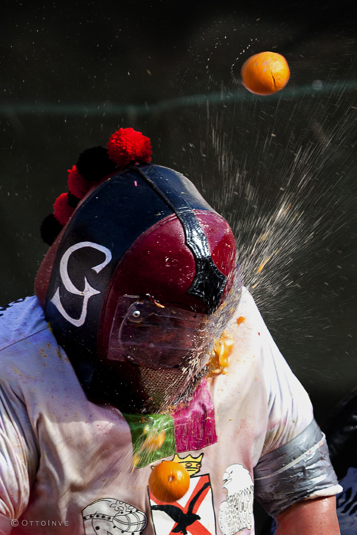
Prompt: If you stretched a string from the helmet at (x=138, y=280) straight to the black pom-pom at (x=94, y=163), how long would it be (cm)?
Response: roughly 20.5 cm

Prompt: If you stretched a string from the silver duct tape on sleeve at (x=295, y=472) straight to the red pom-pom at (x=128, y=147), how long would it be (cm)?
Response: roughly 63.7 cm

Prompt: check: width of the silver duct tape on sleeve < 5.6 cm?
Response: no

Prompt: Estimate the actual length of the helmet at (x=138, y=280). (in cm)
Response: I'd put the helmet at (x=138, y=280) at 40.2 cm.

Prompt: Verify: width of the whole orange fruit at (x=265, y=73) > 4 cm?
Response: yes

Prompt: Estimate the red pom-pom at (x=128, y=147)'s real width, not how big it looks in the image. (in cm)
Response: About 6.6 cm.

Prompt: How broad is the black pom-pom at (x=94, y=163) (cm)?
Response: Around 5.4 cm, I'd say.

